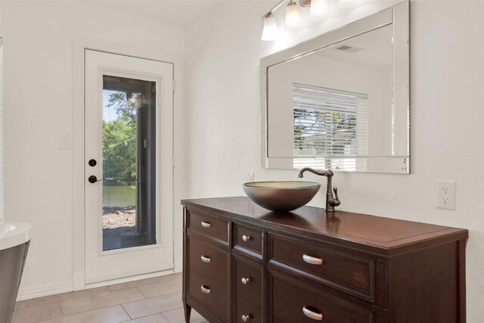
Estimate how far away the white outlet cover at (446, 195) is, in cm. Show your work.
Edges: (446, 180), (446, 209)
Physical span ≈ 11.6 cm
Span in pixels = 209 - 180 = 29 px
Focal length ≈ 350 px
Distance = focal length × physical span / span in pixels = 350 × 11.6 / 29 = 140.0 cm
